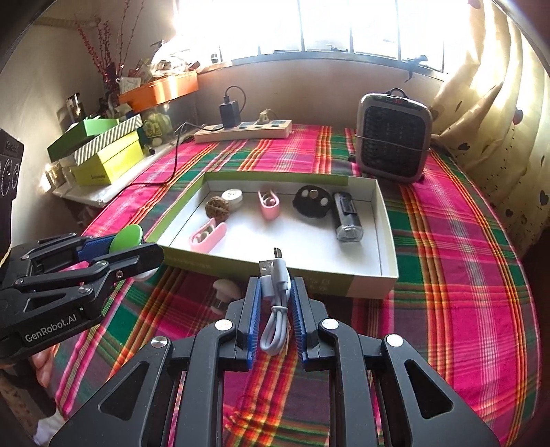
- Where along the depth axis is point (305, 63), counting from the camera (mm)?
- Around 459 mm.
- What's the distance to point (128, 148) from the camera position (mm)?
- Looks like 447 mm.
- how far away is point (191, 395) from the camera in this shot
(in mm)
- The depth is 43 mm.
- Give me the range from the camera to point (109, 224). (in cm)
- Its depth is about 29.3 cm.
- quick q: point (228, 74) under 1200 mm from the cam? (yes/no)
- yes
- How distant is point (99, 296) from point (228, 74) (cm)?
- 71.6 cm
